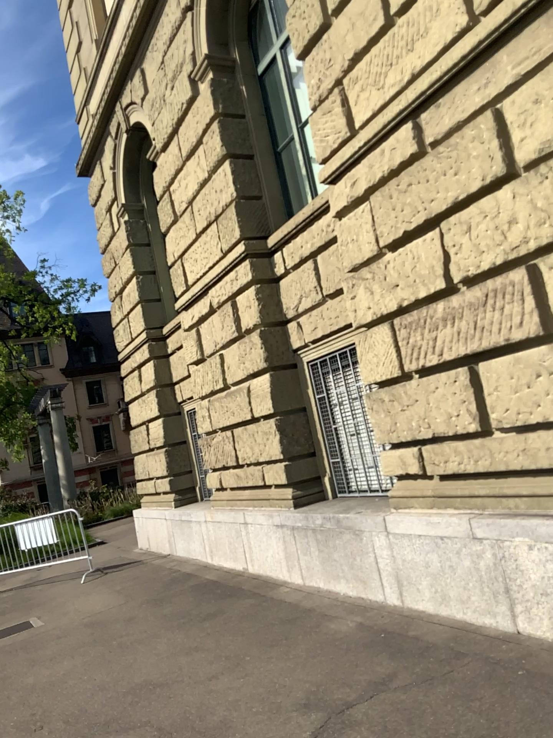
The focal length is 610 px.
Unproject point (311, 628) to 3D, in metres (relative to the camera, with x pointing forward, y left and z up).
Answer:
(4.66, -0.28, -2.04)

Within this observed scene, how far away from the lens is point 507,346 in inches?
150

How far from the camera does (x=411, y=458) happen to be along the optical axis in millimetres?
4695

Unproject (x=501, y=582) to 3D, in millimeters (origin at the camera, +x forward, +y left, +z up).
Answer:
(3801, -1409, -1378)

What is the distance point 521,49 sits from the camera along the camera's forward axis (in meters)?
3.57

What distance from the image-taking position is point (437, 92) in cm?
426

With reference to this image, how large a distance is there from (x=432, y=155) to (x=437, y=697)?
3.37 m

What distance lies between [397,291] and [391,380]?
0.70 m

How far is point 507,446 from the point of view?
3.92 metres

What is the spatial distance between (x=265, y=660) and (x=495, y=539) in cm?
181

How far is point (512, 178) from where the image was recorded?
3.69 meters

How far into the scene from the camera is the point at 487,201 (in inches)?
152

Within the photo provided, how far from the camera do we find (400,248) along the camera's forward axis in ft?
15.2

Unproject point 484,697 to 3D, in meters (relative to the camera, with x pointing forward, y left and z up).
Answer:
(3.10, -1.06, -1.71)

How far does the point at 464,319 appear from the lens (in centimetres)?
410
